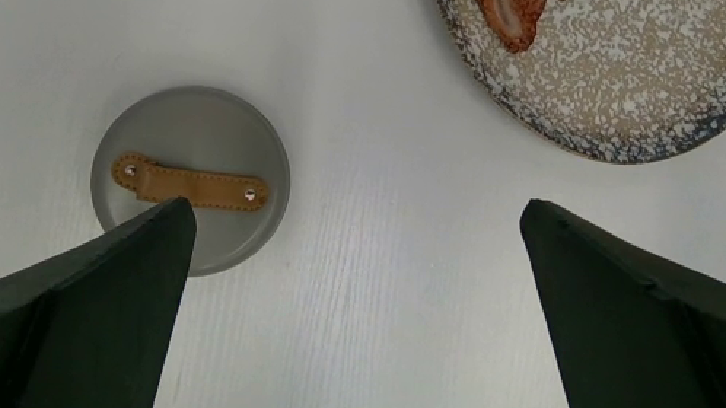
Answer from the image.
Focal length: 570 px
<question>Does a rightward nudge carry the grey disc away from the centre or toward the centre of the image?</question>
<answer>toward the centre</answer>
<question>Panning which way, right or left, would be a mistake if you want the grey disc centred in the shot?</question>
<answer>right</answer>
